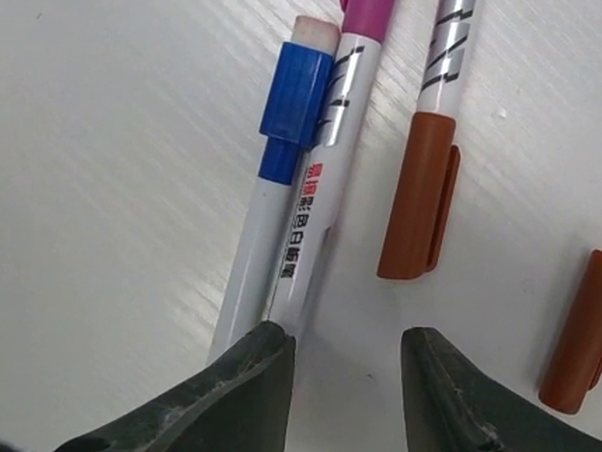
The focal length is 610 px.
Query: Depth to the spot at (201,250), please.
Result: 16.4 cm
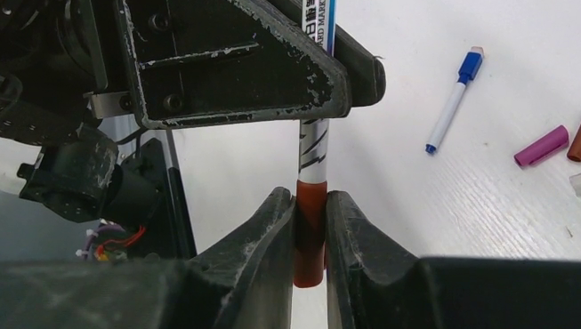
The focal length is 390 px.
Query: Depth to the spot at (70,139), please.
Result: 26.0 cm
